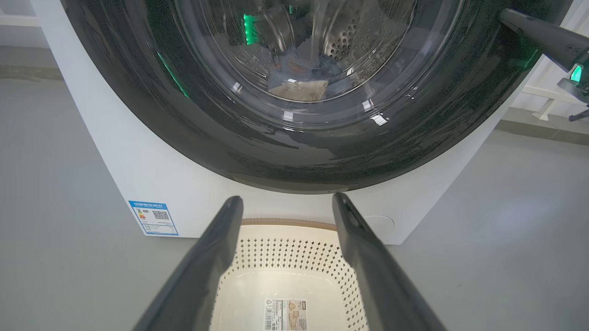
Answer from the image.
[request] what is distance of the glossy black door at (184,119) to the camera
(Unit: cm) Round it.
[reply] 26 cm.
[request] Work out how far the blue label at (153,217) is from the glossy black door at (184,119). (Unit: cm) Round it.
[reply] 26 cm.
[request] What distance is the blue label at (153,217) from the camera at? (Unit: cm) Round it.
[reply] 42 cm.
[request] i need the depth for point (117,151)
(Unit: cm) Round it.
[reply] 32 cm.
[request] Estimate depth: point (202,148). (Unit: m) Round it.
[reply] 0.29 m.
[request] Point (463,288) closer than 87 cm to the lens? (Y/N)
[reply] Y.
